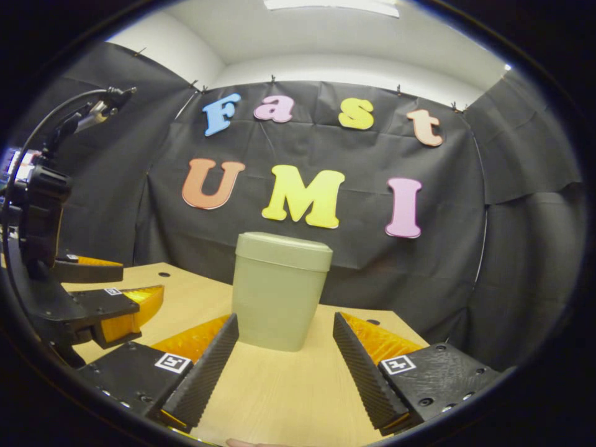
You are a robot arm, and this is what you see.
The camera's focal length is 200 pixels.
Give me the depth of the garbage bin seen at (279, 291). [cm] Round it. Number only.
38
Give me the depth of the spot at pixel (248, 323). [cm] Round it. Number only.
38
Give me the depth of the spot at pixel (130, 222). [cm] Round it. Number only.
79
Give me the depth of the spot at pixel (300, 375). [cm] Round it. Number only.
29
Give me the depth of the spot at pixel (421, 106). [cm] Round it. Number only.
79
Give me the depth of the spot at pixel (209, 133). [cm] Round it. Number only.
97
